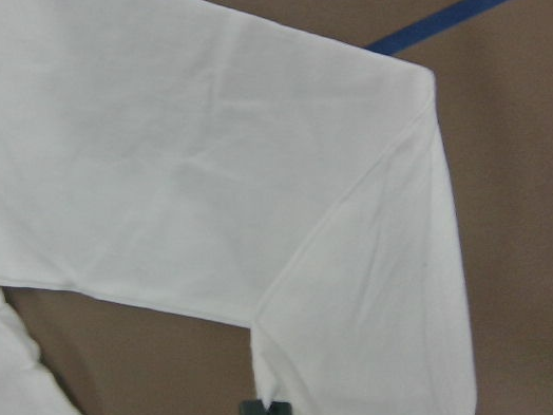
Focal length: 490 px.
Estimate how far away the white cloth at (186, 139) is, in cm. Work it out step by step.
Real size ~ 18.0 cm
Endpoints: (137, 304), (227, 8)
Apparent size = sqrt((227 - 137)**2 + (304 - 8)**2) = 309 px
Depth = focal length * real size / apparent size = 490 * 18.0 / 309 = 28.5 cm
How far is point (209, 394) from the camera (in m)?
0.30
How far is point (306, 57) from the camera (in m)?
0.26
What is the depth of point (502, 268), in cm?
25.7
